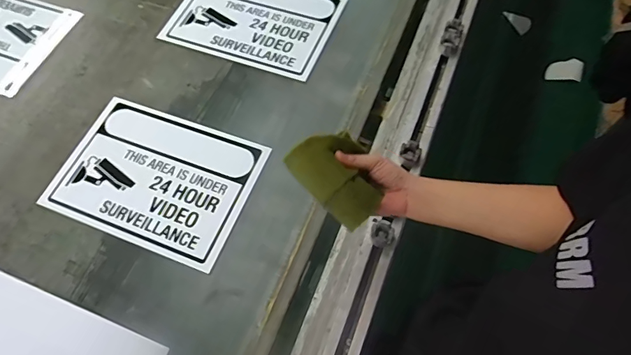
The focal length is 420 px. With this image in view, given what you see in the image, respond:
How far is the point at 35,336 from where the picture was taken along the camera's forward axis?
0.666 meters

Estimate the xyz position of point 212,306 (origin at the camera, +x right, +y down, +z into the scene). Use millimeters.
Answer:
(-165, 205, 678)

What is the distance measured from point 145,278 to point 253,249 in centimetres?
18.4

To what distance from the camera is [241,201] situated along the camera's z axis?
2.450 feet

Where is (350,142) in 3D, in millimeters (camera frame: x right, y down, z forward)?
(42, -41, 500)

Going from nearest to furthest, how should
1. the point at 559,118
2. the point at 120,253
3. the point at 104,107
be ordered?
the point at 120,253
the point at 104,107
the point at 559,118

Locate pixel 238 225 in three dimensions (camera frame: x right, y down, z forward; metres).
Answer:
(-0.128, 0.080, 0.702)

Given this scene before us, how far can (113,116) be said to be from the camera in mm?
847

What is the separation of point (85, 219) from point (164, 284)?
0.645ft

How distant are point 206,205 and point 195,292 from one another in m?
0.151

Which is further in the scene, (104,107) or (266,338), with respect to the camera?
(104,107)

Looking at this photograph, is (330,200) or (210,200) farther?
(210,200)

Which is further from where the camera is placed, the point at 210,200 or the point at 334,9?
the point at 334,9

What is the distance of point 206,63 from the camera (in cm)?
90.7

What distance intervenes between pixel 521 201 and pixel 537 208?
0.059 feet

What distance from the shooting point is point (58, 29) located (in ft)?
3.092

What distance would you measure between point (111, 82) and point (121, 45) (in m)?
0.104

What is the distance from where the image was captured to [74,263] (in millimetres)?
721

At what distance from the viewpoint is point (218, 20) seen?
3.141 feet

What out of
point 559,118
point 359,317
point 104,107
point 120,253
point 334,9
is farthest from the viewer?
point 559,118

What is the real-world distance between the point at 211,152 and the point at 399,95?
38.1cm

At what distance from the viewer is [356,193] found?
0.473 m

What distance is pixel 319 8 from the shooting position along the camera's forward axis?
0.955 m
